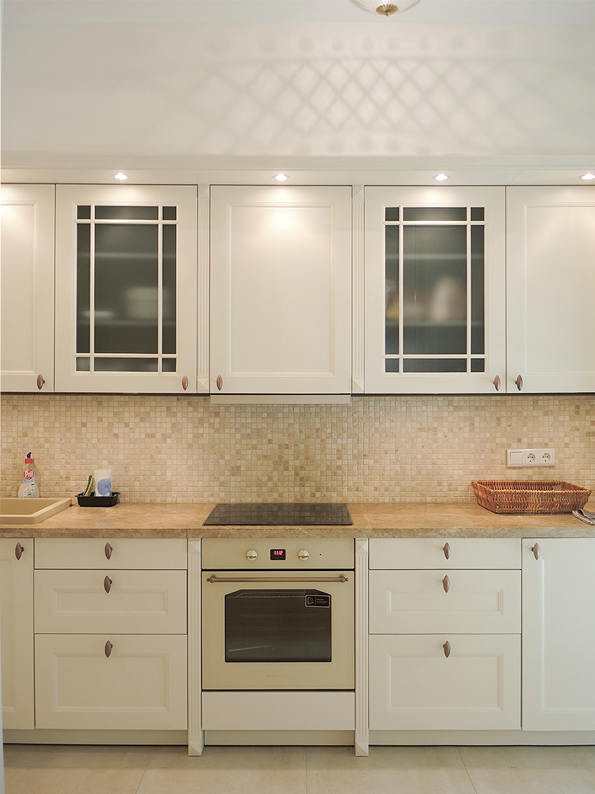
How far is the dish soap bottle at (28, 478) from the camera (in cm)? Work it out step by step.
Endpoints: (28, 452), (28, 498)
Actual size ≈ 21.3 cm
Size in the image = 498 - 452 = 46 px
Focal length ≈ 570 px
Distance from the camera = focal length * actual size / size in the image = 570 * 21.3 / 46 = 263.9 cm
